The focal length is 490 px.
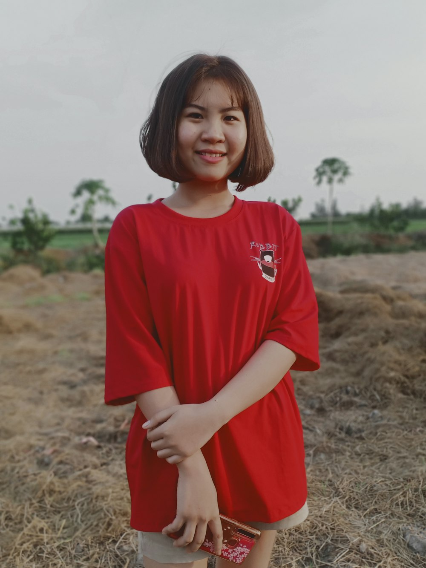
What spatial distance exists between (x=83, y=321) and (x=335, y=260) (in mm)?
4056

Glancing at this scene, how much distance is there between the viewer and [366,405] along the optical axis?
3.09 m

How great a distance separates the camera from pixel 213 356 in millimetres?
1157

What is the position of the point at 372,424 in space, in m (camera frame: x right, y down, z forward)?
(0.93, 0.82, 2.83)

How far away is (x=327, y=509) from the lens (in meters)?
2.04

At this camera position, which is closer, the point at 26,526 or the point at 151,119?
the point at 151,119

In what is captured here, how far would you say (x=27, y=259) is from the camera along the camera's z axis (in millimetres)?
10094

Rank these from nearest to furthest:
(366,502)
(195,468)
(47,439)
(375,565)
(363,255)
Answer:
(195,468), (375,565), (366,502), (47,439), (363,255)

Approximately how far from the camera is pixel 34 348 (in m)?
4.89

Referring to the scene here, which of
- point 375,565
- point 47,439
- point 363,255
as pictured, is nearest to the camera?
point 375,565

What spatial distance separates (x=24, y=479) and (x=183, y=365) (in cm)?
184

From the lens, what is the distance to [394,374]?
3.22 m

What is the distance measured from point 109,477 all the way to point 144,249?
1.71 m

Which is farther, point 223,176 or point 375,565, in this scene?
point 375,565

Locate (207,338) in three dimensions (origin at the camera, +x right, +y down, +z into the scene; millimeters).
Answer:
(-13, 129, 1142)

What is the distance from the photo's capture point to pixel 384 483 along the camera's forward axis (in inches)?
87.0

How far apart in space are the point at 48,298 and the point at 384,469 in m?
6.24

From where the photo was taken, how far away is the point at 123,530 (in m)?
2.05

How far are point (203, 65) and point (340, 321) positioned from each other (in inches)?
142

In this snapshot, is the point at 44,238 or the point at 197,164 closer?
the point at 197,164

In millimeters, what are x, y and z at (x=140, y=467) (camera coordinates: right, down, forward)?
(-175, 441, 1172)

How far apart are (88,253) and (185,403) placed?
958cm

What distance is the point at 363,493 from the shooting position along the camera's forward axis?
85.5 inches
